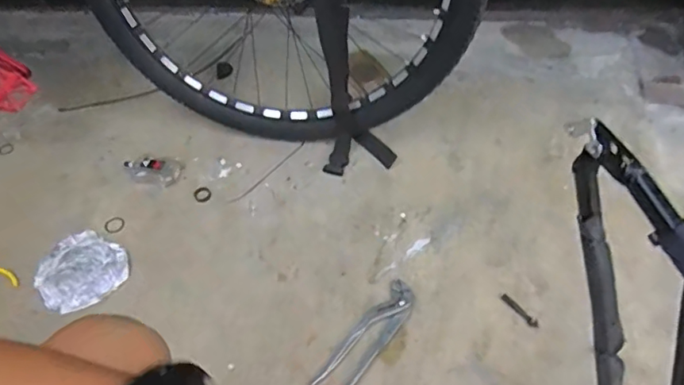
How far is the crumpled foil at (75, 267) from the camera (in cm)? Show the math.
Endpoints: (44, 305), (122, 246)
Real span: about 17.8 cm
Span in the image = sqrt((122 - 44)^2 + (305 - 246)^2) = 98 px
Focal length: about 540 px
Depth = focal length * real span / span in the image = 540 * 17.8 / 98 = 98.1 cm
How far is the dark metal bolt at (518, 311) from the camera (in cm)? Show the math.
Endpoints: (501, 295), (538, 327)
Real span: about 7.9 cm
Span in the image = sqrt((538 - 501)^2 + (327 - 295)^2) = 49 px
Depth = focal length * real span / span in the image = 540 * 7.9 / 49 = 87.1 cm
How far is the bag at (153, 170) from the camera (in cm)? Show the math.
Endpoints: (123, 164), (181, 174)
Real span: about 12.2 cm
Span in the image = sqrt((181 - 123)^2 + (174 - 164)^2) = 59 px
Depth = focal length * real span / span in the image = 540 * 12.2 / 59 = 111.7 cm
